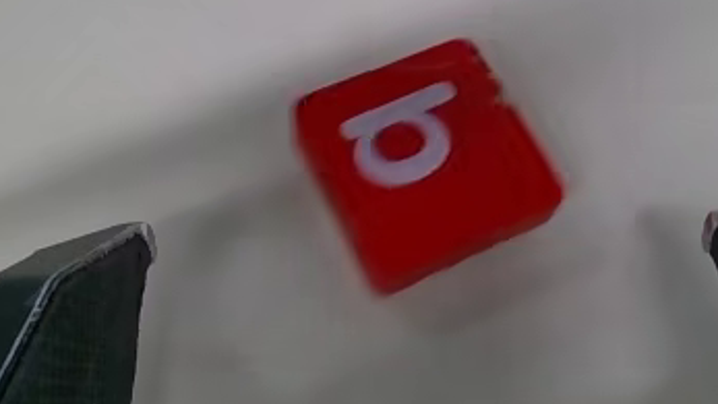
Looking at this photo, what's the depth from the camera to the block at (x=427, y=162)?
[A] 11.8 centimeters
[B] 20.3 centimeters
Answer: A
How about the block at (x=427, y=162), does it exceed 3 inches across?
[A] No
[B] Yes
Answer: A
